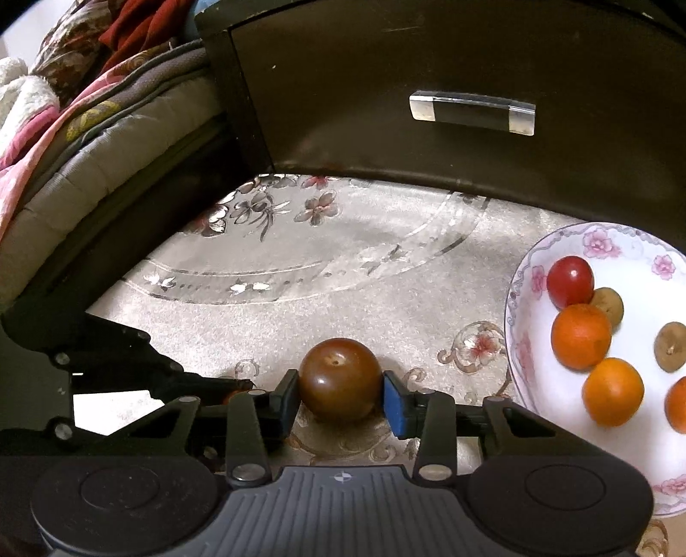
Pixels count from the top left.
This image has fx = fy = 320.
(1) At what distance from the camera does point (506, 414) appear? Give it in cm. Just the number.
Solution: 7.7
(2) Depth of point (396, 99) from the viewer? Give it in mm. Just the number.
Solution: 212
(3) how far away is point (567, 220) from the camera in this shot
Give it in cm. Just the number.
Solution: 19.7
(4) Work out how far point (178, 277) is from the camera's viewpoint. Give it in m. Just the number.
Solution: 0.266
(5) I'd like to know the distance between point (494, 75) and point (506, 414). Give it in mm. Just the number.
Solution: 210
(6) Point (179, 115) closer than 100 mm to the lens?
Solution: no
